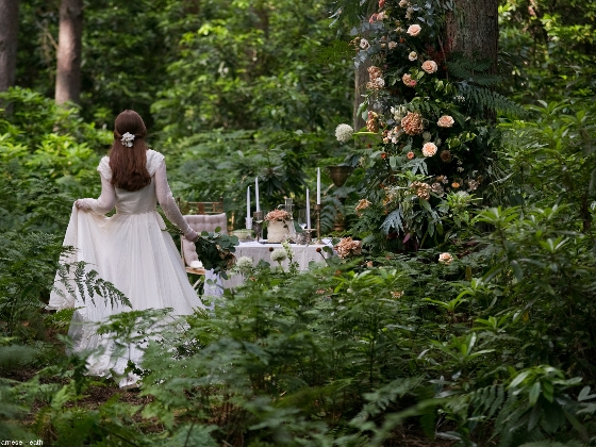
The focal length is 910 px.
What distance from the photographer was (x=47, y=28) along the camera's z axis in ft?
67.9

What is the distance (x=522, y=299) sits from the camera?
5.04 meters

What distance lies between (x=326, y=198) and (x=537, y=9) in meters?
5.84

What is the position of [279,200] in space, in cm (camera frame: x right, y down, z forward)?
(-21, -25, 1011)

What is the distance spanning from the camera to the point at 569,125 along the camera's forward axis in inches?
193

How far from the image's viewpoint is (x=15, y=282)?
244 inches

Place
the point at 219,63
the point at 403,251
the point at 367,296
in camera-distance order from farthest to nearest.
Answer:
1. the point at 219,63
2. the point at 403,251
3. the point at 367,296

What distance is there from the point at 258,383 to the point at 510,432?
4.16 ft

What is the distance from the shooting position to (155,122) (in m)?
19.8

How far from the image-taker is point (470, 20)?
714cm

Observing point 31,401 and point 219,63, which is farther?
point 219,63

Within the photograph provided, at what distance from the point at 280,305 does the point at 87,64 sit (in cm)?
1701

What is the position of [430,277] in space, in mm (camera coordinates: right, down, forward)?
(833, 338, 5757)

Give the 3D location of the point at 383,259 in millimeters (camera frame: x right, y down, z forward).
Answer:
(576, 240, 6158)

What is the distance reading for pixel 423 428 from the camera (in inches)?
173

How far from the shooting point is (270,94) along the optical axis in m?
15.3

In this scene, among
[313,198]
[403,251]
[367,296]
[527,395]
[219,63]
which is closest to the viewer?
[527,395]

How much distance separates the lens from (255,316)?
459 cm

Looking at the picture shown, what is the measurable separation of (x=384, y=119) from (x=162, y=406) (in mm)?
3372

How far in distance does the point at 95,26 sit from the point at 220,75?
4480mm

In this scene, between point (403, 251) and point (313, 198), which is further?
point (313, 198)

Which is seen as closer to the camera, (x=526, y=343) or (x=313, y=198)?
(x=526, y=343)

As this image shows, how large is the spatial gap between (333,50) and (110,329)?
3344 mm
